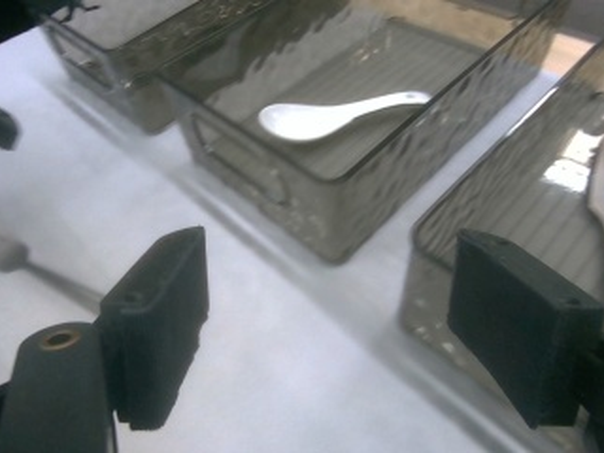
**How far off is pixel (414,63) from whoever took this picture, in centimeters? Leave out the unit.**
36.0

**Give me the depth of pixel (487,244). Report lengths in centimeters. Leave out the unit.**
9.0

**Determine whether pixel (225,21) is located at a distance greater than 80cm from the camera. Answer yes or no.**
no

